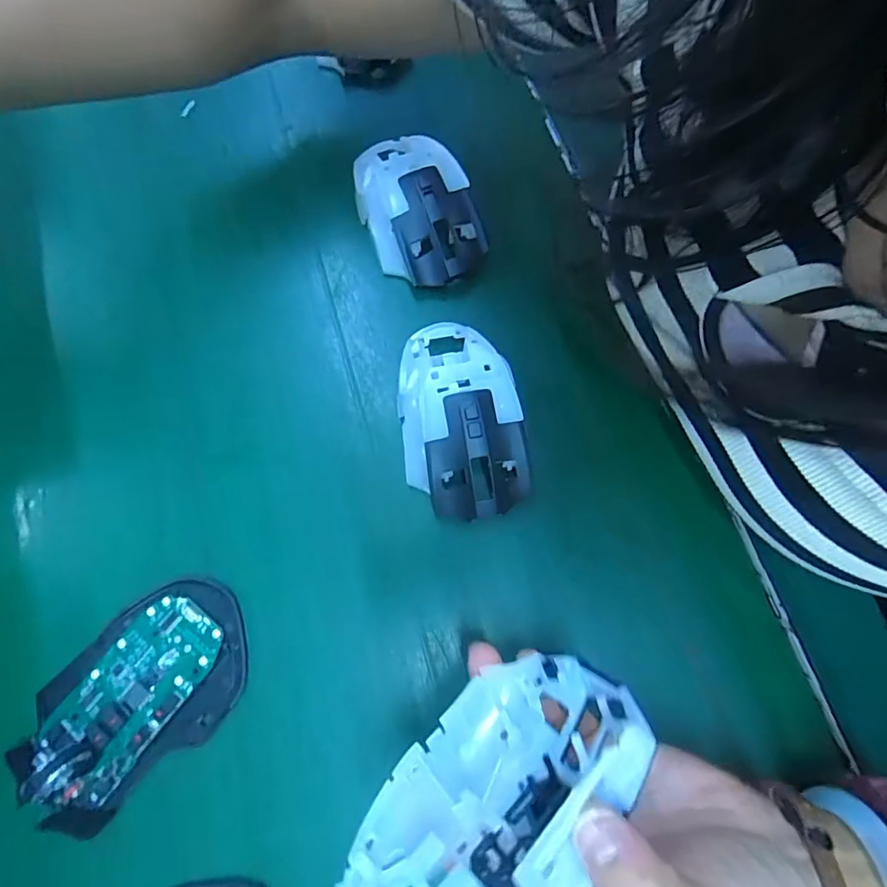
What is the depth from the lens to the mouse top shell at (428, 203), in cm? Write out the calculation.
Edges: (397, 138), (443, 288)
Real span parallel to the image plane ~ 9.7 cm
Span in the image = sqrt((443 - 397)**2 + (288 - 138)**2) = 157 px
Focal length ~ 530 px
Depth = focal length * real span / span in the image = 530 * 9.7 / 157 = 32.7 cm
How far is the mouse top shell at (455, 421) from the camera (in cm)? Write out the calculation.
Edges: (448, 322), (472, 521)
Real span parallel to the image plane ~ 10.8 cm
Span in the image = sqrt((472 - 448)**2 + (521 - 322)**2) = 200 px
Depth = focal length * real span / span in the image = 530 * 10.8 / 200 = 28.6 cm
